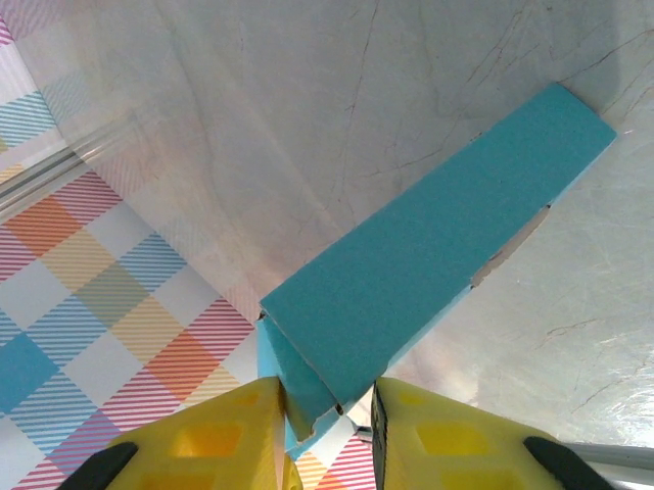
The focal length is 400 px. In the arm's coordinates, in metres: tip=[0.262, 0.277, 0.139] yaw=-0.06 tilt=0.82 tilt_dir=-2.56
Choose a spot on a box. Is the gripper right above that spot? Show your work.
Box: at (429, 270)
Going straight down, the gripper lands at: (328, 397)
Offset right in the picture ≈ 0.002 m
Offset up in the picture ≈ 0.016 m
Picture right, in the arm's axes = (cos(yaw), sin(yaw)) = (cos(-0.06), sin(-0.06)) = (0.998, -0.060)
Picture up, in the arm's axes = (-sin(yaw), cos(yaw)) = (0.060, 0.998)
Move = offset right × picture right + offset up × picture up = 0.002 × (0.998, -0.060) + 0.016 × (0.060, 0.998) = (0.003, 0.016) m
Goal = tip + move = (0.262, 0.277) + (0.003, 0.016) = (0.265, 0.293) m
Distance to move = √(0.003² + 0.016²) = 0.016 m
Lined up (within 0.02 m)? 0.016 < 0.02, so yes
